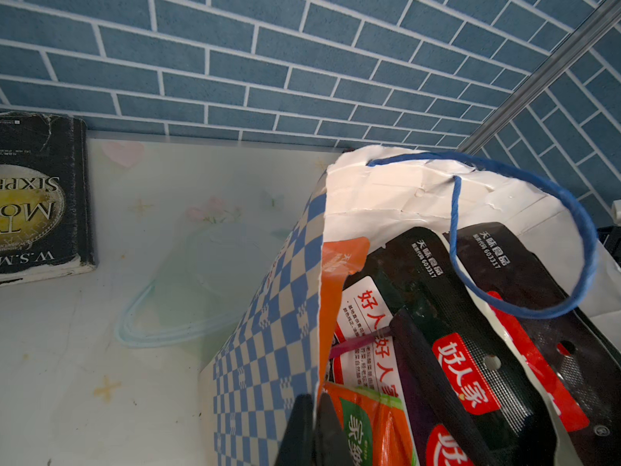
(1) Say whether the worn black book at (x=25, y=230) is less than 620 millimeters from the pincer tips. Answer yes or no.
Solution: Yes
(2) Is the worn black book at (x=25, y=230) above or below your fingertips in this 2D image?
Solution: Above
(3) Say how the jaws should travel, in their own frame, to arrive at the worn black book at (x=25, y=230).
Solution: 317 millimeters left, 23 millimeters down, 203 millimeters forward
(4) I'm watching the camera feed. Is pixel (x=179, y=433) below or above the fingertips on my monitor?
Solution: Below
